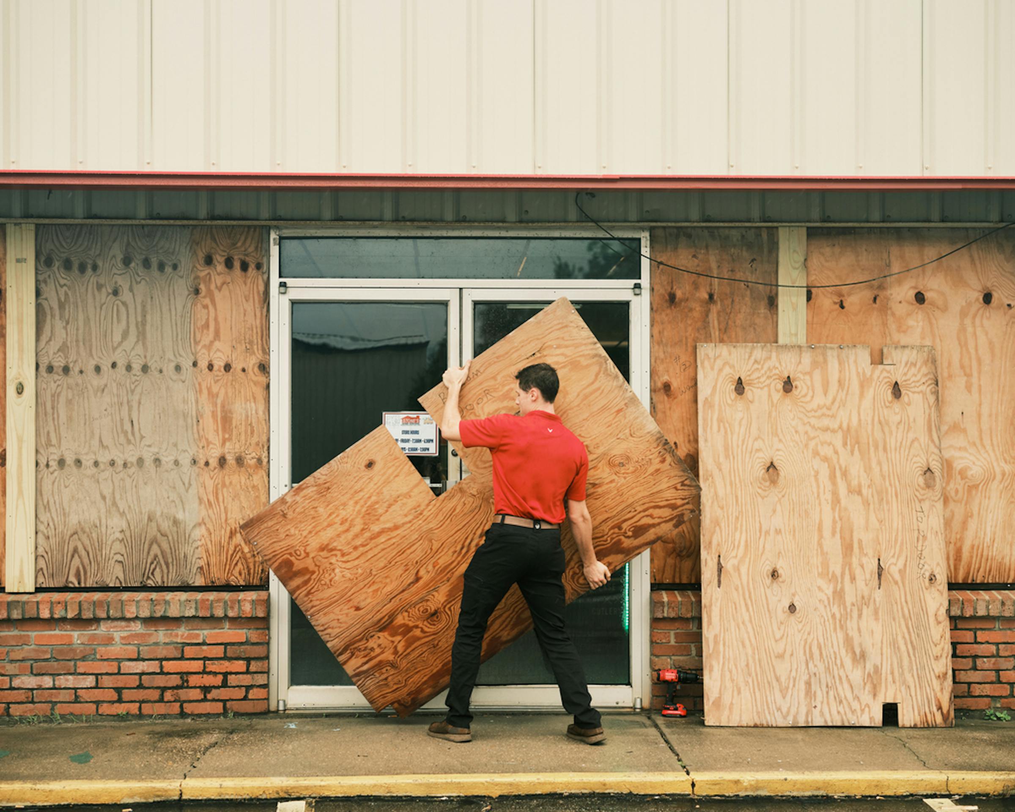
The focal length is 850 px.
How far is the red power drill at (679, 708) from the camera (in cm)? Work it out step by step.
Endpoints: (679, 669), (679, 716)
Physical span ≈ 29.6 cm
Span in pixels = 716 - 669 = 47 px
Distance from the camera = focal length · physical span / span in pixels = 850 · 29.6 / 47 = 535.3 cm
